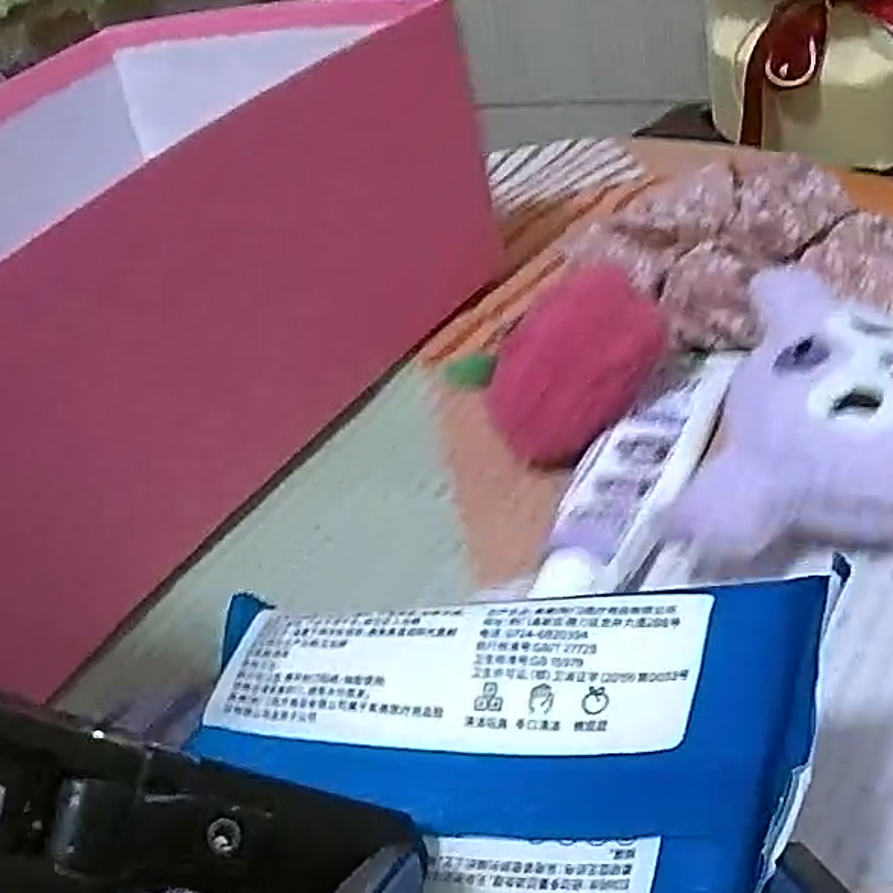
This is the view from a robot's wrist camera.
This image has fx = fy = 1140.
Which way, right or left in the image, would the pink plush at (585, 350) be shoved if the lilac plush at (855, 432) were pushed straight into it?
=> left
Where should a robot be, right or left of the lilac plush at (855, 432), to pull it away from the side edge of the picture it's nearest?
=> left
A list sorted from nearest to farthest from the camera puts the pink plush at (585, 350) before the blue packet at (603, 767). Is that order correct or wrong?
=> wrong
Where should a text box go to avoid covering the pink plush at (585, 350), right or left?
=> left
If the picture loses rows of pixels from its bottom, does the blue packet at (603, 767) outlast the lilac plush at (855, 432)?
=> no
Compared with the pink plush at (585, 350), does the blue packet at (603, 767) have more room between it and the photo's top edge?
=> yes
